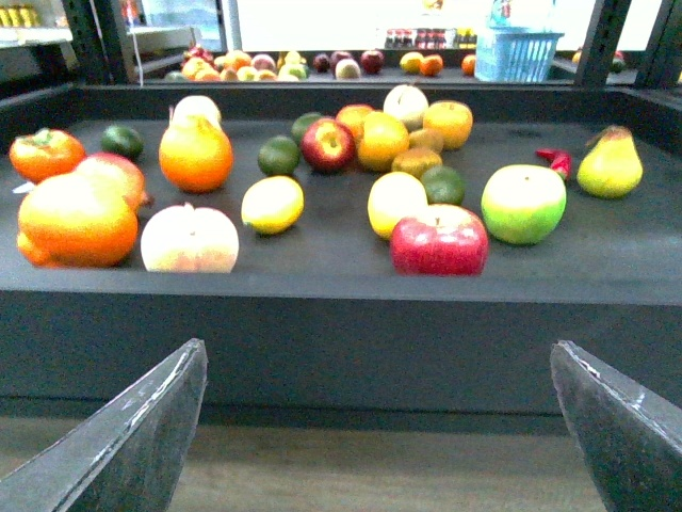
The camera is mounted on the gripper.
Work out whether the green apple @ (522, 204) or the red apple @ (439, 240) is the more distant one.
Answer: the green apple
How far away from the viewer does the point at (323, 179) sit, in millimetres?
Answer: 619 mm
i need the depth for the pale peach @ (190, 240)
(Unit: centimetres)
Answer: 34.7 cm
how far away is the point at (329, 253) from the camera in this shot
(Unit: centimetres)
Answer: 44.3 cm
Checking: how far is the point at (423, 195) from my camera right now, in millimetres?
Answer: 468 mm
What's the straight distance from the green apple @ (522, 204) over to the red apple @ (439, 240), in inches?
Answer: 5.4 in
